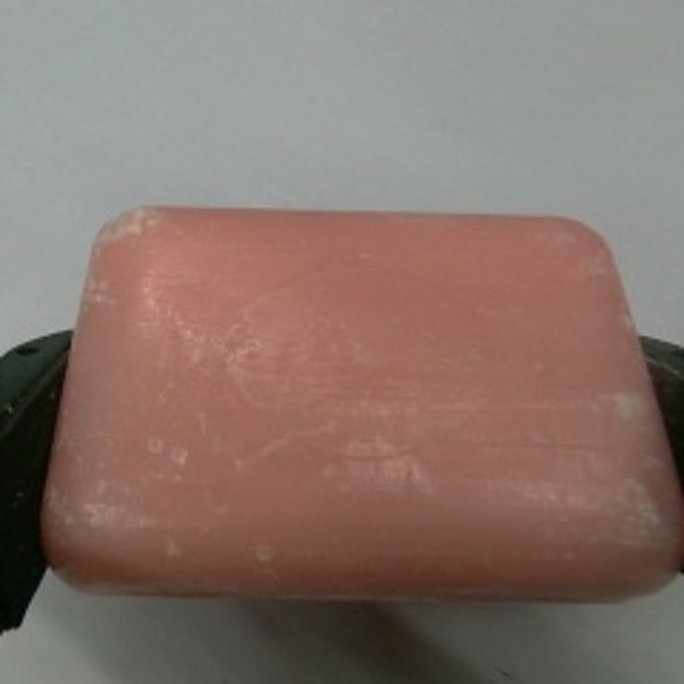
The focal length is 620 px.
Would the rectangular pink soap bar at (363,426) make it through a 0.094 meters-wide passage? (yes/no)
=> yes
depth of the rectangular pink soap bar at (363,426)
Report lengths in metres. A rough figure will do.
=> 0.07
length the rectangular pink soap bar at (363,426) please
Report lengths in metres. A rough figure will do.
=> 0.07
